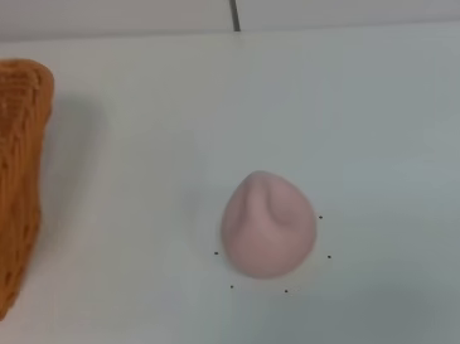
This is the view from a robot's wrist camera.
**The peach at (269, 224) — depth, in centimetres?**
47.3 centimetres

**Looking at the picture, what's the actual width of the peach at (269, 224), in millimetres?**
62 millimetres

